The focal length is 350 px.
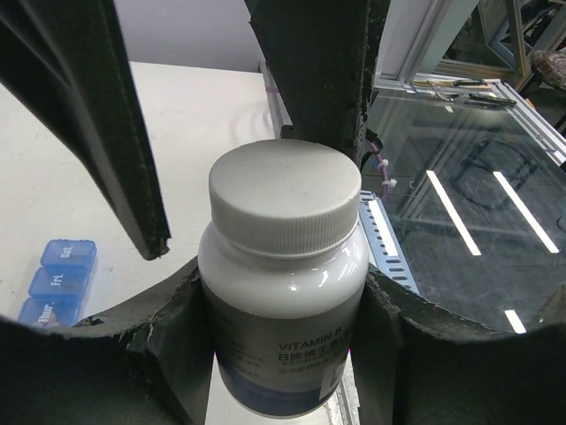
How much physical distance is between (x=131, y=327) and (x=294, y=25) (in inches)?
3.52

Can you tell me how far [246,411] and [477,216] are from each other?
0.39 metres

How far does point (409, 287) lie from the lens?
377 mm

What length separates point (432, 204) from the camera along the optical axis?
47.3 cm

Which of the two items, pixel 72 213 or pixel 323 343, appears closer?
pixel 323 343

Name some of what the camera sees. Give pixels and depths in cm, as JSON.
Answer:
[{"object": "white vitamin bottle", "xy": [283, 265], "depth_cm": 8.2}]

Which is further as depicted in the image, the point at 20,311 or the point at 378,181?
the point at 378,181

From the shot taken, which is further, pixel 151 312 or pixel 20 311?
pixel 20 311

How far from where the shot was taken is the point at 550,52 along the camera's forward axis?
1490 millimetres

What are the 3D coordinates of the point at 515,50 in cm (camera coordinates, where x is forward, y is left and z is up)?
(224.0, -151.5, 107.8)

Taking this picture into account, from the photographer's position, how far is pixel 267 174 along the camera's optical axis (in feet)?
0.28

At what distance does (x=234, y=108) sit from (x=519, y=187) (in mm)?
462

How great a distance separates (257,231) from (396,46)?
27.70 inches

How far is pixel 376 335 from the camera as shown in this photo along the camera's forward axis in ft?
0.30

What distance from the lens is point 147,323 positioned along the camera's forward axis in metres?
0.07

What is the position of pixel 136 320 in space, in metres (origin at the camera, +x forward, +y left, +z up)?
(0.074, 0.031, -0.022)

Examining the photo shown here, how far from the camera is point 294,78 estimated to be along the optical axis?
10.7 cm

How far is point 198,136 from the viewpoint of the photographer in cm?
47.4
